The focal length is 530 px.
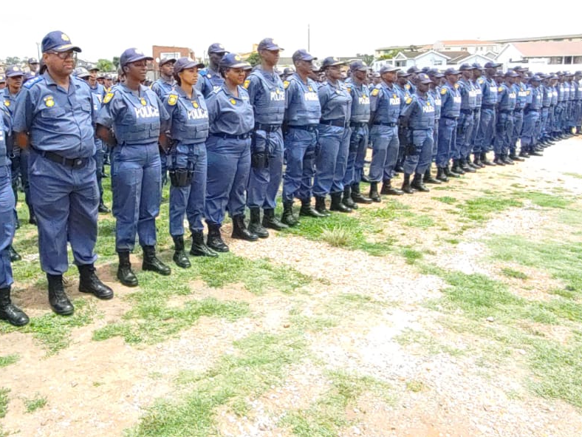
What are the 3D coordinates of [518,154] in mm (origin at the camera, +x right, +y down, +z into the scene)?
(5393, -1586, 13511)

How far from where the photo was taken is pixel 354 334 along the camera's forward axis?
4.05 meters

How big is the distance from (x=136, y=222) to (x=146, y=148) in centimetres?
69

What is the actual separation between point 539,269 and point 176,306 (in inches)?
142

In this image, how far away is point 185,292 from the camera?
4.63m

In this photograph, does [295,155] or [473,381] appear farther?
[295,155]

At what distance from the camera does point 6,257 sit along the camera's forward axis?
3861 mm

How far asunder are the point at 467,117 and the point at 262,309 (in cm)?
768

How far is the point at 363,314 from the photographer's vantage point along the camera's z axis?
14.5ft

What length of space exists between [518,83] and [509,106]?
96 cm

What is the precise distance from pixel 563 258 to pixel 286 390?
3.99 m

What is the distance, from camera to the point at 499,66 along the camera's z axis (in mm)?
12837

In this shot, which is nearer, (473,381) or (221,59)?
(473,381)

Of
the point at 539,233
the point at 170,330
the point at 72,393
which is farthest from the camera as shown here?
the point at 539,233

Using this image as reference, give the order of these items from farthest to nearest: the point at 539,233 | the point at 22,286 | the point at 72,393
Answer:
the point at 539,233 > the point at 22,286 > the point at 72,393

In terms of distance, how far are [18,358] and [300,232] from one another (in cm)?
378

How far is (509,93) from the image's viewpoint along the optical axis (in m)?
11.9

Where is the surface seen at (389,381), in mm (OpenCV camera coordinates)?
(587, 987, 3466)

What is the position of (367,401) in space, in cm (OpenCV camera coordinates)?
(42, 104, 324)

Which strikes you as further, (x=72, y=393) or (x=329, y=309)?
(x=329, y=309)

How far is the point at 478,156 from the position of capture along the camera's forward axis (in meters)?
12.2

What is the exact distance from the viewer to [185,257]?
17.4 ft

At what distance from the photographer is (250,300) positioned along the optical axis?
4.54m
